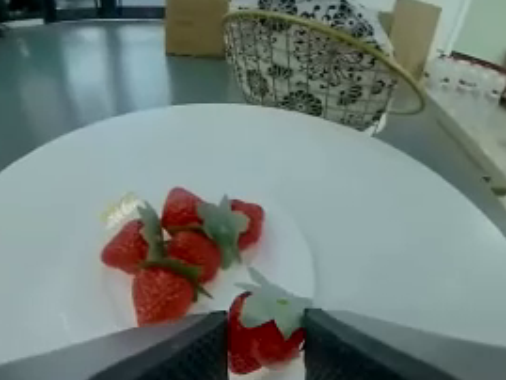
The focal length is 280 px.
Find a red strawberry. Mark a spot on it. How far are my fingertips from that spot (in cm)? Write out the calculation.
Where the fingertips would meet: pixel (284, 308), depth: about 11.0 cm
Red strawberry: pixel (189, 245), depth: about 15.3 cm
Forward = object depth - fingertip depth = 15.3 - 11.0 = 4.3 cm
Right of the fingertips: about -5.0 cm
Down from the fingertips: about -1.5 cm
Distance = sqrt(forward^2 + right^2 + down^2) = sqrt(4.3^2 + (-5.0)^2 + (-1.5)^2) = 6.8 cm
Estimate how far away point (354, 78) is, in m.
0.497
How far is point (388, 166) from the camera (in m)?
0.281
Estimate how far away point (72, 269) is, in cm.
15.7
